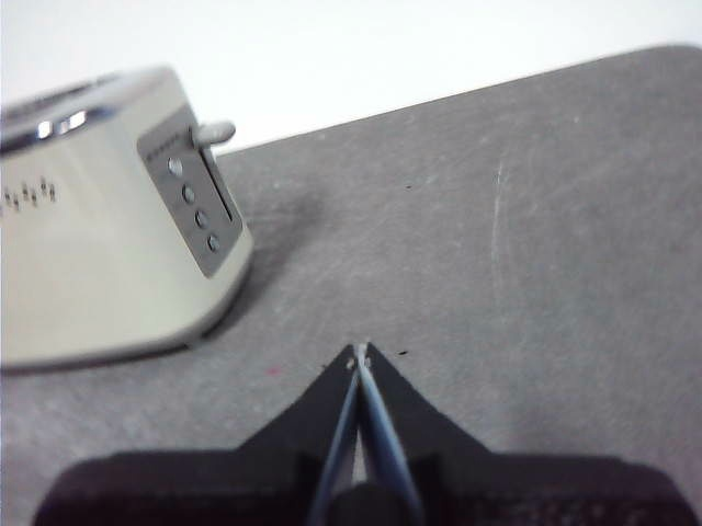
> If this picture were projected onto a screen, which side would the button at <189, 194> be on for the audience in front: left or right?
left
> If the button at <189, 194> gets towed away from the middle of the image, which side goes first, left or right?
left
> Suppose the arm on whichever side of the frame is closer handles the toaster. Is that the right-side arm?
no
